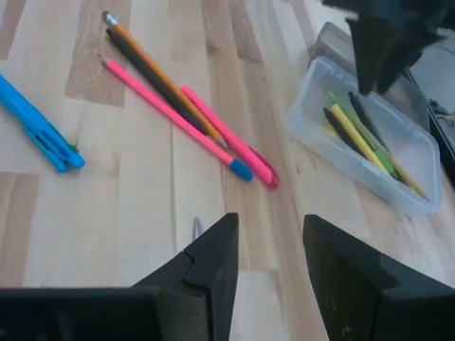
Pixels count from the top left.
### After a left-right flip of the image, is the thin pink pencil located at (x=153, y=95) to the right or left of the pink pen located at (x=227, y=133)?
right

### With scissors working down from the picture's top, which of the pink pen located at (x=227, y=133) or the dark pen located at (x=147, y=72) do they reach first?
the dark pen

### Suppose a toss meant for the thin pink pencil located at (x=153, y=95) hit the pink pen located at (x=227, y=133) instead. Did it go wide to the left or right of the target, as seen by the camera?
right

